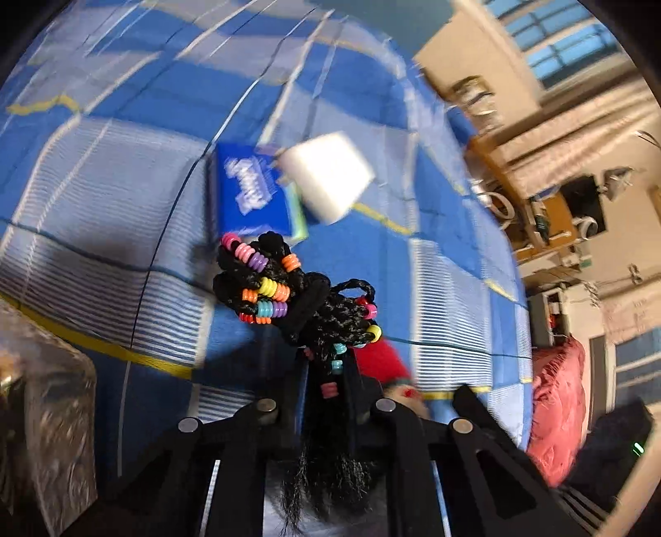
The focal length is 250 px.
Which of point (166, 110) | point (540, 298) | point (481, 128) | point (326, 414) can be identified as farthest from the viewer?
point (540, 298)

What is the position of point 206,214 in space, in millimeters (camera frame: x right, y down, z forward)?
(-76, -48, 147)

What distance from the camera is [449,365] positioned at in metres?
0.23

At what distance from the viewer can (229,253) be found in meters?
0.10

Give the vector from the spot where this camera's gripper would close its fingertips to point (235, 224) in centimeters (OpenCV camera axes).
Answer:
(-4.9, -7.0, 0.2)

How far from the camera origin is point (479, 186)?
2.516 ft

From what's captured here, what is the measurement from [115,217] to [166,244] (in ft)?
0.14

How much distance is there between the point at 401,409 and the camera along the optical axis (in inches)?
2.85

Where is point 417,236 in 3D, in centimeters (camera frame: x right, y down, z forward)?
(10.2, -5.7, 26.0)

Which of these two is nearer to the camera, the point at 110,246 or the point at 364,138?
the point at 110,246

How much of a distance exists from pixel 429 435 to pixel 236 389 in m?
0.11

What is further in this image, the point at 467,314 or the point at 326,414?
the point at 467,314

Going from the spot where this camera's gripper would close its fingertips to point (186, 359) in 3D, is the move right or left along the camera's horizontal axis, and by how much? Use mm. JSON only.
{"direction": "left", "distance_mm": 75}

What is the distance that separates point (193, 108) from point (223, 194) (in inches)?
4.75

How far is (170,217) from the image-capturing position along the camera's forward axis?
13.4 cm

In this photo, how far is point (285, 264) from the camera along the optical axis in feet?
0.33

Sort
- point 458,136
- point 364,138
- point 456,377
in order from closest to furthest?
point 456,377, point 364,138, point 458,136

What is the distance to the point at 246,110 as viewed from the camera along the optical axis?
187mm

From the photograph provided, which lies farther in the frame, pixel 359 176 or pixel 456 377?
pixel 456 377

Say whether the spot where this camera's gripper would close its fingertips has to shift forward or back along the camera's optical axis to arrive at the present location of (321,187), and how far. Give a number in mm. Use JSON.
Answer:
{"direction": "forward", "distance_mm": 34}

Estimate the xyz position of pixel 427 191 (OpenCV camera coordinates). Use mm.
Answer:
(130, -122, 285)

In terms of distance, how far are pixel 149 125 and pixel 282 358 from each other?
0.21m

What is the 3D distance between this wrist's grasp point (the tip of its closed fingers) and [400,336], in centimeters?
10.3

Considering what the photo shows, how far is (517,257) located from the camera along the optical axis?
4.965ft

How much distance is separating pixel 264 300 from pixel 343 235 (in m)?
0.13

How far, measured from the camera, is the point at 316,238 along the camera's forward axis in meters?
0.19

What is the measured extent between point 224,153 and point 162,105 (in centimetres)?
10.2
